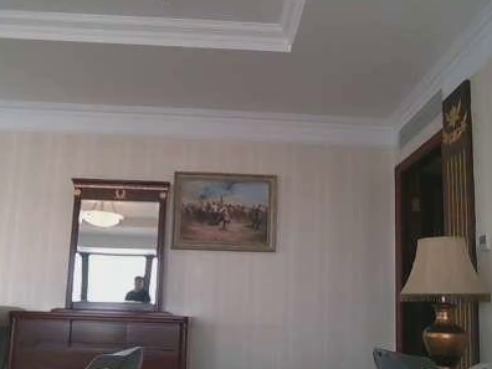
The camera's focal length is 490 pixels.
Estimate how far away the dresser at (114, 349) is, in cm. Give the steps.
True span: about 112.1 cm
Edges: (10, 343), (186, 354)
Apparent span = sqrt((186 - 10)^2 + (354 - 343)^2) = 176 px
Depth = focal length * true span / apparent span = 490 * 112.1 / 176 = 312.1 cm
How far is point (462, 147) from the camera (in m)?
2.710
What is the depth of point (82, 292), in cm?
355.2
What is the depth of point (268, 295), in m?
3.650
